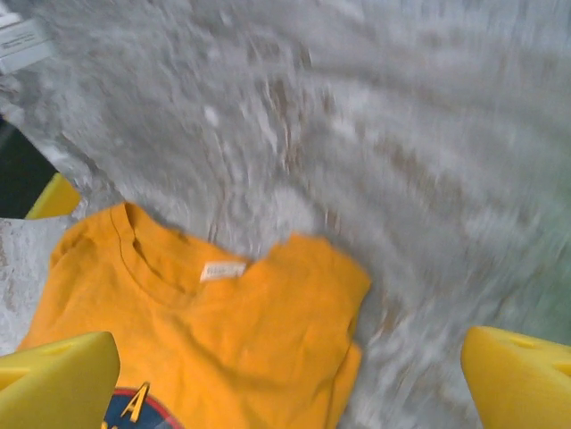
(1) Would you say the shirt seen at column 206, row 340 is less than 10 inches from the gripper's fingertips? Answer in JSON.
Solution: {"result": true}
